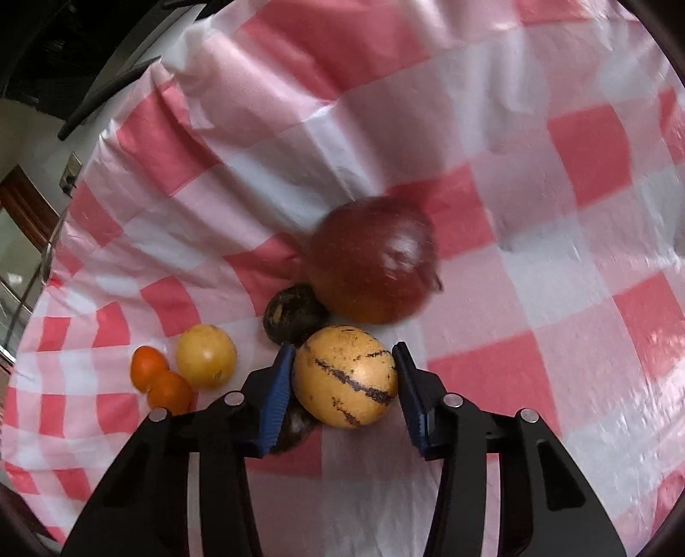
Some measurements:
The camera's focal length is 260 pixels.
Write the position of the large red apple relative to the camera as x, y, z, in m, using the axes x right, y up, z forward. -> (0.012, 0.009, 0.104)
